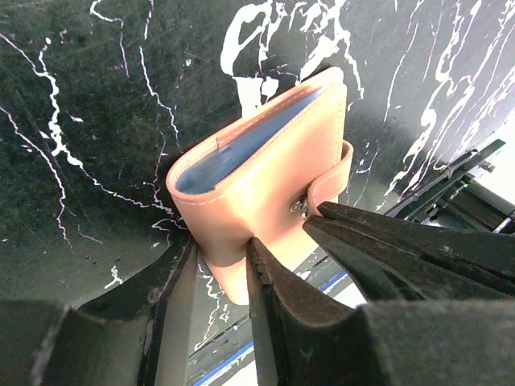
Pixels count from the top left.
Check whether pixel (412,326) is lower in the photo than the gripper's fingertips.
yes
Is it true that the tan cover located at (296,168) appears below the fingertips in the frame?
no
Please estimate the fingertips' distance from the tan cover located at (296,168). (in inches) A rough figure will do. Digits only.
2
